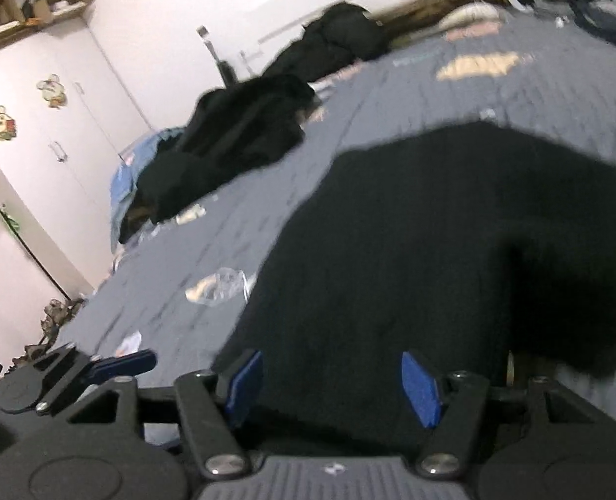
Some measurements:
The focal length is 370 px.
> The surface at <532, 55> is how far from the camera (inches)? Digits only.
25.5
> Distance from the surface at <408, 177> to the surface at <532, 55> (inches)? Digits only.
27.7
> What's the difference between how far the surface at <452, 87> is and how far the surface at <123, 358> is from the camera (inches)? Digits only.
17.2
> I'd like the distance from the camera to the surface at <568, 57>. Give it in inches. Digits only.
21.5
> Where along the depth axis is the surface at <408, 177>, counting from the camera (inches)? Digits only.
10.6
